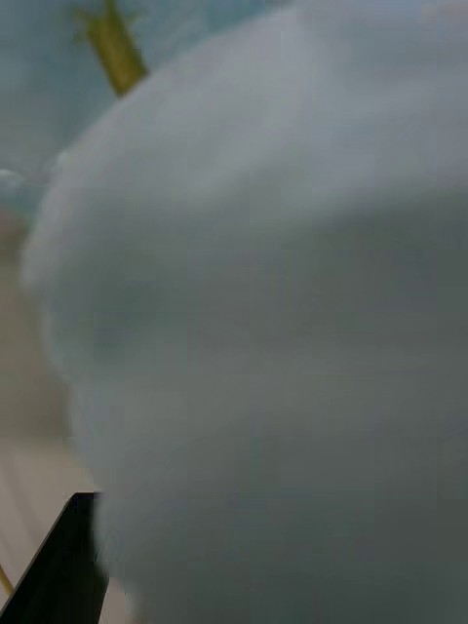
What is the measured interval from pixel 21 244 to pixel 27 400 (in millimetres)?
60

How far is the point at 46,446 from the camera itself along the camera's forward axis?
0.489ft

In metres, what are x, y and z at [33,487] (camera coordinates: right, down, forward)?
(-0.079, 0.070, 0.154)

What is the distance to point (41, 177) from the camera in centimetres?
13.3

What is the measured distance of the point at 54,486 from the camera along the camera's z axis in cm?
15.1

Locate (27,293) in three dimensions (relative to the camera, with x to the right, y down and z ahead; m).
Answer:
(-0.074, -0.007, 0.141)

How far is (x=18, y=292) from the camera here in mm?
142

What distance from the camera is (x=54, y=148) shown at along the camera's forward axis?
131 mm

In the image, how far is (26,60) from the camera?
0.420 feet

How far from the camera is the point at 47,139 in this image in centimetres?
13.2

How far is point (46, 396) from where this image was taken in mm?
146

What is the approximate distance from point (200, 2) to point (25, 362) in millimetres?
134

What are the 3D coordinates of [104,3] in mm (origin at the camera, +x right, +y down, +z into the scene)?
(-39, -97, 119)

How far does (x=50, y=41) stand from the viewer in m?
0.125
